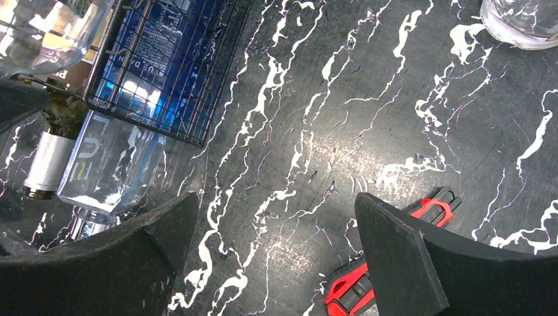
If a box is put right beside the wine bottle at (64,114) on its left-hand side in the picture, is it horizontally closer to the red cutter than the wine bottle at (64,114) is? no
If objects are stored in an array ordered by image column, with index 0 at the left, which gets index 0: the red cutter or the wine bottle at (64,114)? the wine bottle
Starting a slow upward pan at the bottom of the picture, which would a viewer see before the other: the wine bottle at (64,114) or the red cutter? the red cutter
